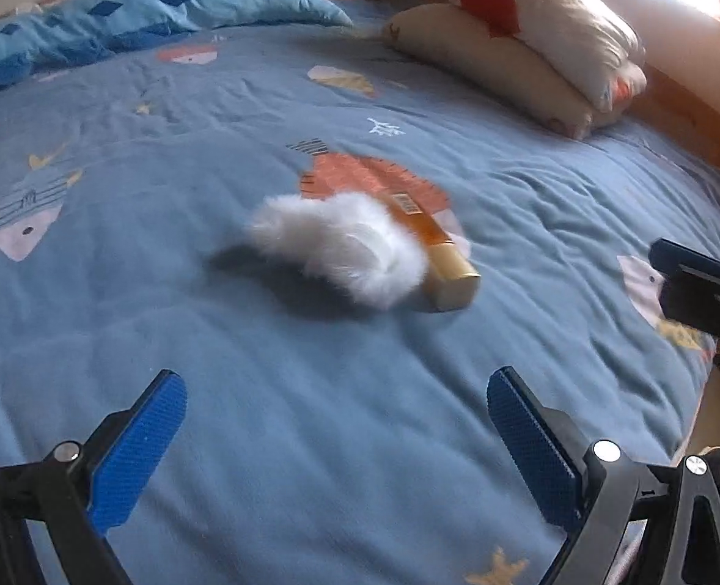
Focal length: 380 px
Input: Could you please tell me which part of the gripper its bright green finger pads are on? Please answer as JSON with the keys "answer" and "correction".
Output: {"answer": "The pads are on the inner faces of the two fingers.", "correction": "The pads are blue, not bright green."}
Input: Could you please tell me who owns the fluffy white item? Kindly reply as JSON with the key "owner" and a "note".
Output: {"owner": null, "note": "The photo doesn't show who owns it, so I can't tell."}
Input: Point (441, 164) or the blue bedspread at (274, 410), farther from camera?
Output: Point (441, 164).
Input: Report the point-to-point distance between point (338, 318) and the blue bedspread at (274, 410).
Output: 2.8 in.
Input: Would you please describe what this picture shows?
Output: A gripper with blue-padded fingers reaches over a bed with a patterned cover, where a fluffy white item lies beside a golden-orange box-like object, with pillows further back.
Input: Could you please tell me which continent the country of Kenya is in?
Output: Africa.
